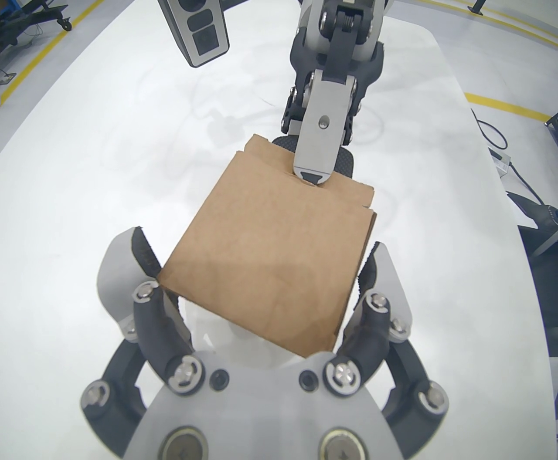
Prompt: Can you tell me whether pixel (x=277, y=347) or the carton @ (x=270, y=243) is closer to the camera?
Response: carton @ (x=270, y=243)

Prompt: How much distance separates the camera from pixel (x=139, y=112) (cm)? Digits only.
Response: 23.6

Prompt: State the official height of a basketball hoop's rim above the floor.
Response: 10 feet (about 3.05 m)

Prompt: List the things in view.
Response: Cardboard box, white table, two robot grippers, yellow floor lines, cables

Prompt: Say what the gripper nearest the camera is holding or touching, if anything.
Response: Its fingers are around the near end of a brown cardboard box, seemingly touching it.

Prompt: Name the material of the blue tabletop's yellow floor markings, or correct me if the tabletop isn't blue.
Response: The tabletop is white, not blue.

